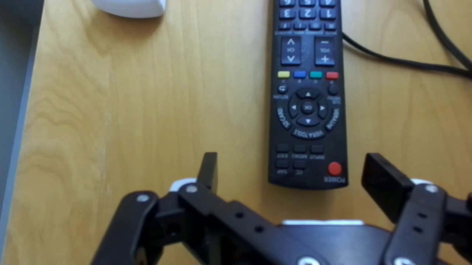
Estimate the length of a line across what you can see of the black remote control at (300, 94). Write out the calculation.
Physical size ≈ 4.7 cm
Opposite edges: (270, 94), (344, 94)
Size in pixels = 344 - 270 = 74 px
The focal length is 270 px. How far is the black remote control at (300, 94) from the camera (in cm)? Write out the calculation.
Depth = focal length * physical size / size in pixels = 270 * 4.7 / 74 = 17.1 cm
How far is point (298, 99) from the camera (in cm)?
17.5
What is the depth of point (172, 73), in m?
0.213
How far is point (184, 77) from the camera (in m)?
0.212
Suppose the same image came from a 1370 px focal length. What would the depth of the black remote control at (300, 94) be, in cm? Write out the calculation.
Depth = focal length * physical size / size in pixels = 1370 * 4.7 / 74 = 87.0 cm
